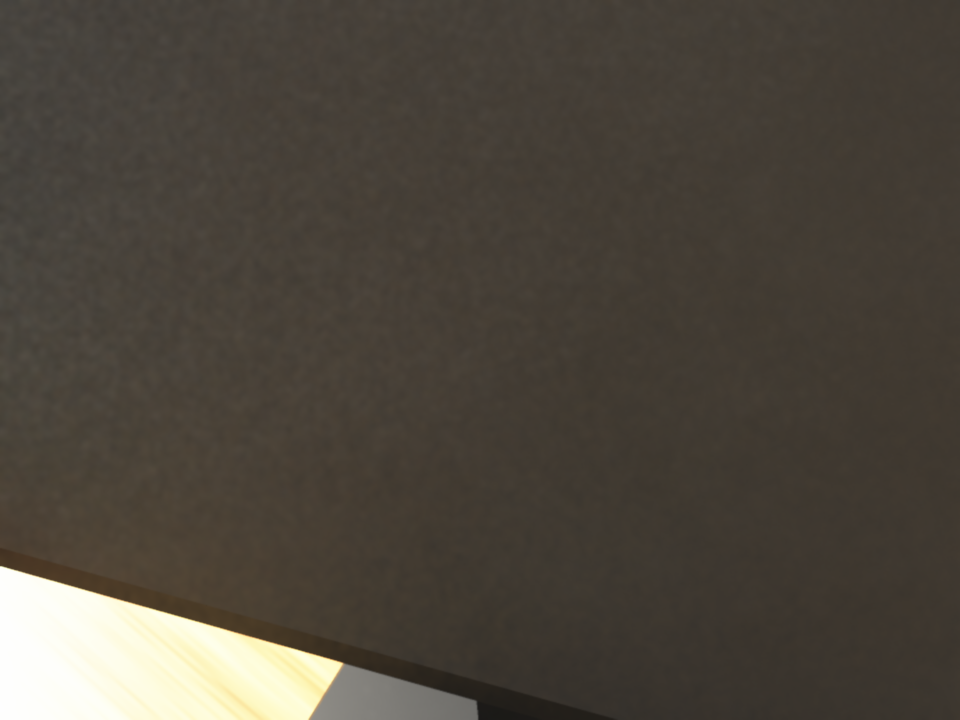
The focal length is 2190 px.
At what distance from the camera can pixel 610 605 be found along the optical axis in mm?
665

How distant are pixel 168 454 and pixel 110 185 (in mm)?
106

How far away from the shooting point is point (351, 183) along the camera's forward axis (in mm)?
600

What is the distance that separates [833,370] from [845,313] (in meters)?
0.020

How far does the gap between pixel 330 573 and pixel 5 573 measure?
9.60 inches

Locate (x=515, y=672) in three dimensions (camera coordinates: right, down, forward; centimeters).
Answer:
(1.1, 10.1, 70.4)

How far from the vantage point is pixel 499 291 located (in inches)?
23.73

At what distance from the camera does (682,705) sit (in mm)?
680

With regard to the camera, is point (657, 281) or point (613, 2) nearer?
point (613, 2)

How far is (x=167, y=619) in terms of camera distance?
0.877m

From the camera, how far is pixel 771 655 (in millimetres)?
650

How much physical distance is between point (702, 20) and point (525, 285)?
105mm

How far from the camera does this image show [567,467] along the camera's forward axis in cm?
63.5

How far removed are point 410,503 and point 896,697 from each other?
15.7 centimetres

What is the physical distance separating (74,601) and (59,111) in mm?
313

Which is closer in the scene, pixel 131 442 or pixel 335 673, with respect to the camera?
pixel 131 442

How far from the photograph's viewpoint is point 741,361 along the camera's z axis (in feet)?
1.913

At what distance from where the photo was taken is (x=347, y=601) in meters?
0.716

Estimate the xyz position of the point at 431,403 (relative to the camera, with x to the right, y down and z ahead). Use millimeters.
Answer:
(-14, 13, 641)

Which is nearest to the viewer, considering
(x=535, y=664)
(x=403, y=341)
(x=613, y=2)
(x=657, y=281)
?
(x=613, y=2)

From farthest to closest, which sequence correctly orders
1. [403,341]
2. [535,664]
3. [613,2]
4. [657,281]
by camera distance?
1. [535,664]
2. [403,341]
3. [657,281]
4. [613,2]

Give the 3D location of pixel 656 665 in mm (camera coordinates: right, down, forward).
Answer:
(54, 94, 674)

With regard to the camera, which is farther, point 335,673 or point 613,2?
point 335,673
